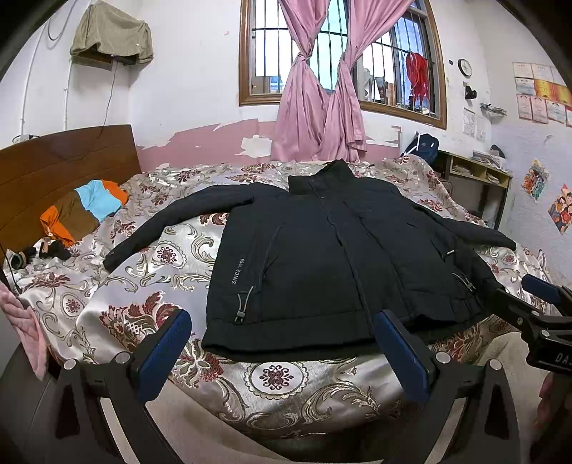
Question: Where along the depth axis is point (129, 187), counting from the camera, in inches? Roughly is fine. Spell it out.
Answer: Forty-two inches.

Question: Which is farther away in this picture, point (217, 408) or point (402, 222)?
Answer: Point (402, 222).

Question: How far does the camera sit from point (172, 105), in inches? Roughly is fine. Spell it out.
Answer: Forty-eight inches.

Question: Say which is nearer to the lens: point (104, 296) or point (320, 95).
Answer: Point (104, 296).

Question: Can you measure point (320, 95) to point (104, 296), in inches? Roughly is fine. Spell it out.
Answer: Sixty-four inches.

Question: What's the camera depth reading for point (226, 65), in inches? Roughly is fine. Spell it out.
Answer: Forty-four inches.

